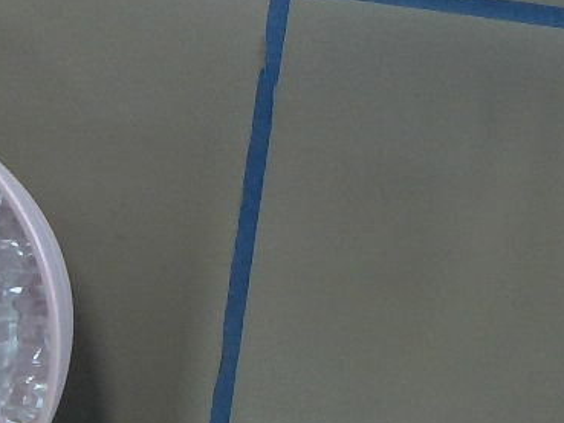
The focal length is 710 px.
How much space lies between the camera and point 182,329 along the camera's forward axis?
1.187ft

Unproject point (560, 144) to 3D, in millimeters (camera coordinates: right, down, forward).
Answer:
(140, -34, 351)

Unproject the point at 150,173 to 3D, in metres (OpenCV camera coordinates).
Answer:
(-0.066, -0.019, 0.360)

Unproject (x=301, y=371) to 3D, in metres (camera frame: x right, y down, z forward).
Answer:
(0.010, 0.082, 0.360)

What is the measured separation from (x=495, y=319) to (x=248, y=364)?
0.13 meters

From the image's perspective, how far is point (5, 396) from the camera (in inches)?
12.34

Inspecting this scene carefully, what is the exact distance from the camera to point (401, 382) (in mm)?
358

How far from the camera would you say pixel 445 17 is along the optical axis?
0.35 meters

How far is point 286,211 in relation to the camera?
358 mm

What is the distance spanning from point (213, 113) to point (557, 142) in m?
0.17

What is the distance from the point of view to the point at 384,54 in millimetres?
353

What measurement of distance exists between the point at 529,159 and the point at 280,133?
0.13m

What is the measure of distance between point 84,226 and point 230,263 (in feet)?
0.25

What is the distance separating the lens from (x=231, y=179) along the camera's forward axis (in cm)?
35.8

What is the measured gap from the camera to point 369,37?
353 millimetres

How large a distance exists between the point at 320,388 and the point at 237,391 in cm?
4.2

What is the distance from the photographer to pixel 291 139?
35.7cm

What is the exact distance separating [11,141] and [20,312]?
0.326 ft
